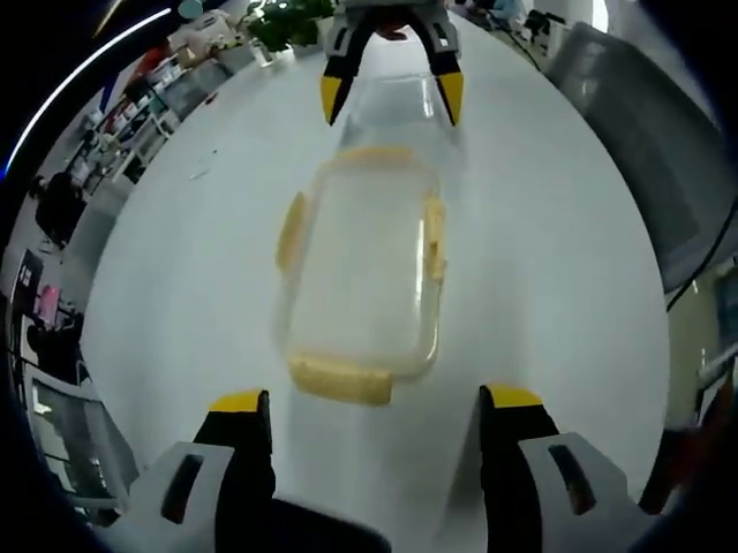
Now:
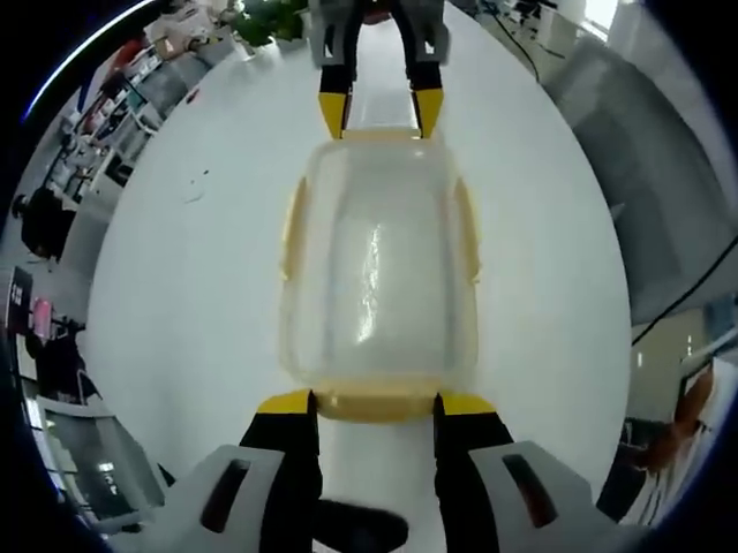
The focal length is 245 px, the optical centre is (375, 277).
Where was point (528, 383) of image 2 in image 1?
[557, 349]
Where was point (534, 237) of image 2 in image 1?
[544, 187]
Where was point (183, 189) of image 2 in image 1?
[192, 168]
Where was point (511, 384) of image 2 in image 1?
[535, 349]
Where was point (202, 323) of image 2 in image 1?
[184, 282]
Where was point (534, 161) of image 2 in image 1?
[537, 126]
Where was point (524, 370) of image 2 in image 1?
[550, 331]
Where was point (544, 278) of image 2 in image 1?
[561, 226]
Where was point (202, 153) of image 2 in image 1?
[214, 138]
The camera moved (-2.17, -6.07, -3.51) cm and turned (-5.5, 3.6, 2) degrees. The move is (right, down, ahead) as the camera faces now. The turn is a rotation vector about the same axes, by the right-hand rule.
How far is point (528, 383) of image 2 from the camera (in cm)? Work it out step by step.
In image 1: (557, 349)
Lens distortion: too large to triangulate
Estimated depth: about 16.6 cm
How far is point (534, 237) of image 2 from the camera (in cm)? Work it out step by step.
In image 1: (544, 187)
Lens distortion: too large to triangulate
Estimated depth: about 20.0 cm
